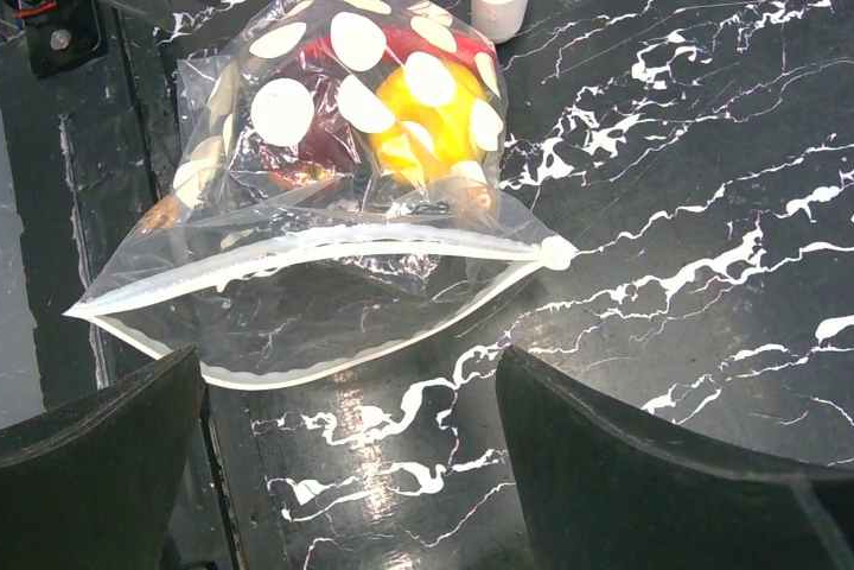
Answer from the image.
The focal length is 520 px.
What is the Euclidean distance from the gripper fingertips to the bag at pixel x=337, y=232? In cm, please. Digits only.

6

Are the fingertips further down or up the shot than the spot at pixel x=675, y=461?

up

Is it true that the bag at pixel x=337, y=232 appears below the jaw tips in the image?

no

